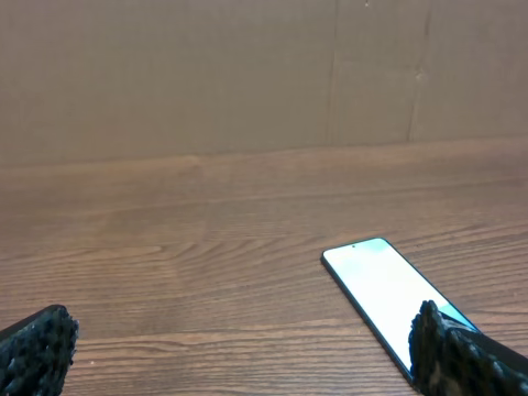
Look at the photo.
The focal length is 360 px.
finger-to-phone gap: 0.263 m
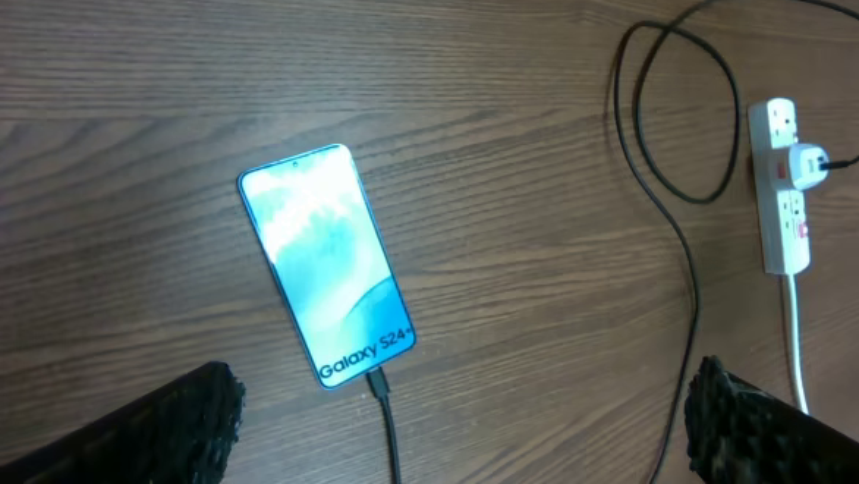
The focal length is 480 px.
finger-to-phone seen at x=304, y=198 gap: 0.255 m
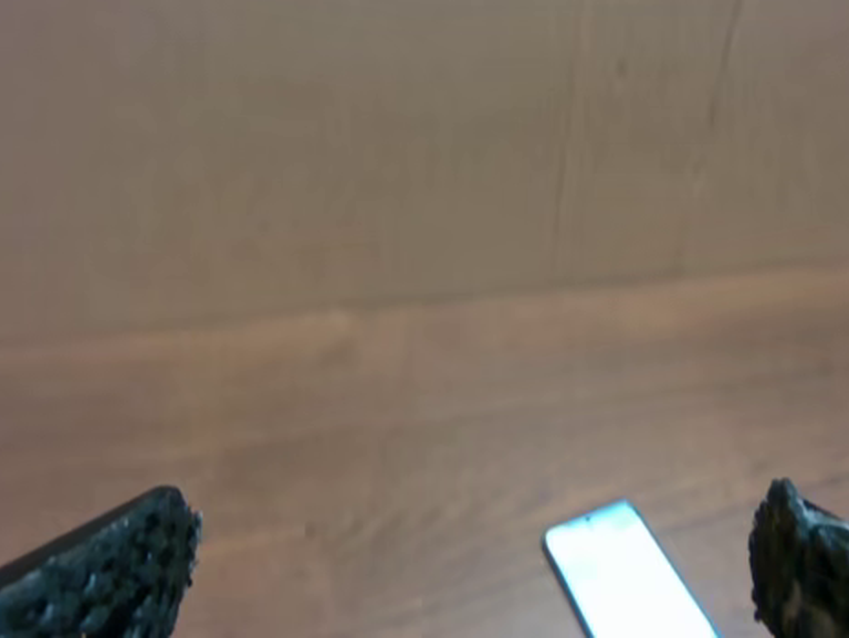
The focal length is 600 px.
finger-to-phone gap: 0.350 m
